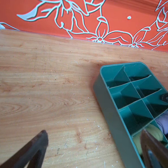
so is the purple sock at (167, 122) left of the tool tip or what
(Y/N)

N

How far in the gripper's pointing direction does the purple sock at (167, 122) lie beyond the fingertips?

135 millimeters

